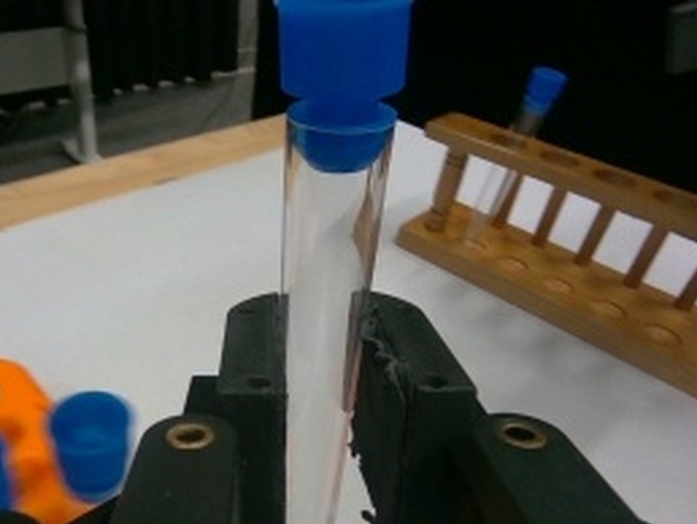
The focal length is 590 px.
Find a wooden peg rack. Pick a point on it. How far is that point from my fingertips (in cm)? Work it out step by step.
Where the fingertips would meet: at (318, 359), depth ~ 11.2 cm
Wooden peg rack: at (625, 290), depth ~ 35.4 cm
Forward = object depth - fingertip depth = 35.4 - 11.2 = 24.2 cm
Right of the fingertips ~ 21.0 cm
Down from the fingertips ~ -2.7 cm
Distance = sqrt(forward**2 + right**2 + down**2) = sqrt(24.2**2 + 21.0**2 + (-2.7)**2) = 32.2 cm
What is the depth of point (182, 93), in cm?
233.1
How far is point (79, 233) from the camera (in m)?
0.376
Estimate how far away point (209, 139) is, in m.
0.561
